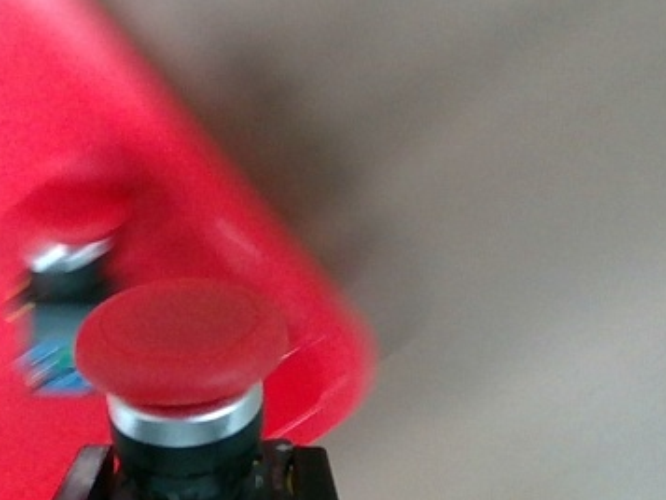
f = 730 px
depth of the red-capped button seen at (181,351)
Depth: 124 mm.
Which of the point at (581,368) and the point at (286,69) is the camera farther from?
It would be the point at (581,368).
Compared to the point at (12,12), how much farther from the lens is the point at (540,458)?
Depth difference is 163 mm.
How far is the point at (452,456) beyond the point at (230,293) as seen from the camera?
Close to 241 mm.
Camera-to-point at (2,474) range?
I'd estimate 332 mm.
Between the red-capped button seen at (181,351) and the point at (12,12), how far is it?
About 168 mm apart.
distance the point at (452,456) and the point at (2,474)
Around 222 mm.
